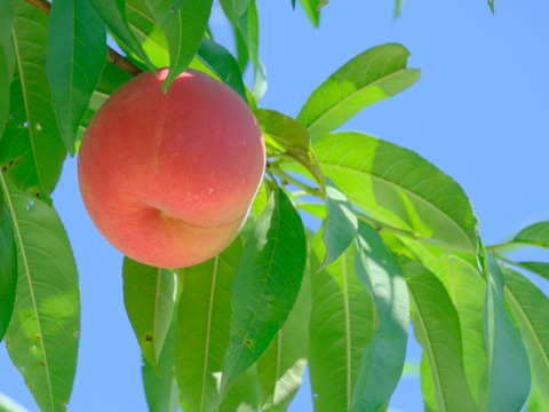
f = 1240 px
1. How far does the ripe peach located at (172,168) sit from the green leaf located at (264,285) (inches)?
2.6 inches
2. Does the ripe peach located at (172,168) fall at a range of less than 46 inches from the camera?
yes
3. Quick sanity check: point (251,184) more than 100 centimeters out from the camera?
no
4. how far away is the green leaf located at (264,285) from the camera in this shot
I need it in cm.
51.5 centimeters
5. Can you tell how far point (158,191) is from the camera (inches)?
19.5 inches
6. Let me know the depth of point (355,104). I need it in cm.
60.7 centimeters
